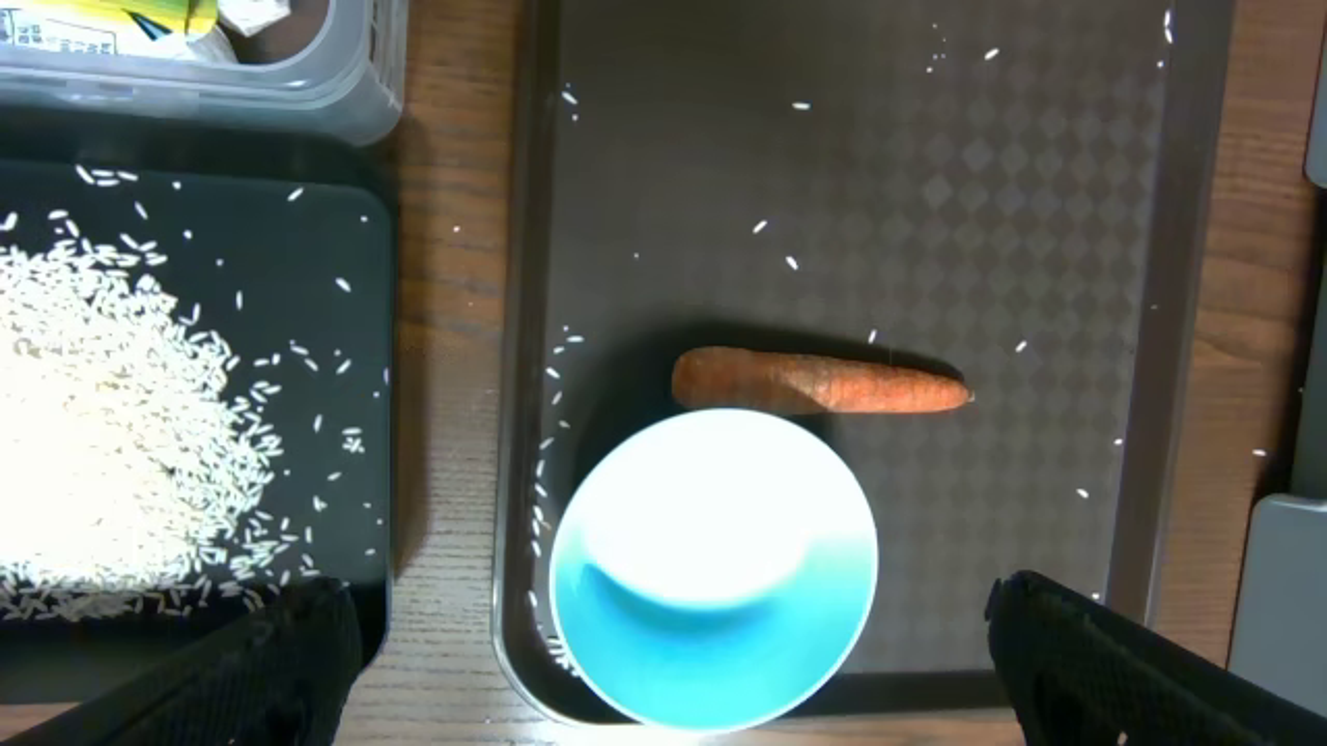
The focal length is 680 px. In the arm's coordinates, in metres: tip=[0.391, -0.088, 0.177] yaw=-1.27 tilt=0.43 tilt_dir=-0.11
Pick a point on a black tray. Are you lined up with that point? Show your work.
Black tray: pixel (946, 152)
Where the gripper would land: (583, 428)
Offset right in the image ≈ 0.154 m
Offset up in the image ≈ 0.118 m
Image right, in the arm's axes = (cos(yaw), sin(yaw)) = (cos(-1.27), sin(-1.27)) = (0.296, -0.955)
Image up, in the arm's axes = (-sin(yaw), cos(yaw)) = (0.955, 0.296)
Move = offset right × image right + offset up × image up = 0.154 × (0.296, -0.955) + 0.118 × (0.955, 0.296) = (0.158, -0.112) m
Target = tip + move = (0.391, -0.088) + (0.158, -0.112) = (0.549, -0.200) m
Length of the move = √(0.158² + (-0.112)²) = 0.194 m
Lined up (within 0.02 m)? 0.194 ≥ 0.02, so no
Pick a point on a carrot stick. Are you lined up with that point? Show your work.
Carrot stick: pixel (726, 376)
Where the gripper would land: (583, 428)
Offset right in the image ≈ 0.058 m
Offset up in the image ≈ 0.021 m
Image right, in the arm's axes = (cos(yaw), sin(yaw)) = (cos(-1.27), sin(-1.27)) = (0.296, -0.955)
Image up, in the arm's axes = (-sin(yaw), cos(yaw)) = (0.955, 0.296)
Move = offset right × image right + offset up × image up = 0.058 × (0.296, -0.955) + 0.021 × (0.955, 0.296) = (0.037, -0.049) m
Target = tip + move = (0.391, -0.088) + (0.037, -0.049) = (0.428, -0.137) m
Length of the move = √(0.037² + (-0.049)²) = 0.061 m
Lined up (within 0.02 m)? 0.061 ≥ 0.02, so no
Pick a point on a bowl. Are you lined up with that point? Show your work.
Bowl: pixel (716, 556)
Where the gripper would land: (583, 428)
Offset right in the image ≈ 0.056 m
Offset up in the image ≈ -0.055 m
Image right, in the arm's axes = (cos(yaw), sin(yaw)) = (cos(-1.27), sin(-1.27)) = (0.296, -0.955)
Image up, in the arm's axes = (-sin(yaw), cos(yaw)) = (0.955, 0.296)
Move = offset right × image right + offset up × image up = 0.056 × (0.296, -0.955) + (-0.055) × (0.955, 0.296) = (-0.036, -0.070) m
Target = tip + move = (0.391, -0.088) + (-0.036, -0.070) = (0.355, -0.158) m
Length of the move = √((-0.036)² + (-0.070)²) = 0.079 m
Lined up (within 0.02 m)? 0.079 ≥ 0.02, so no
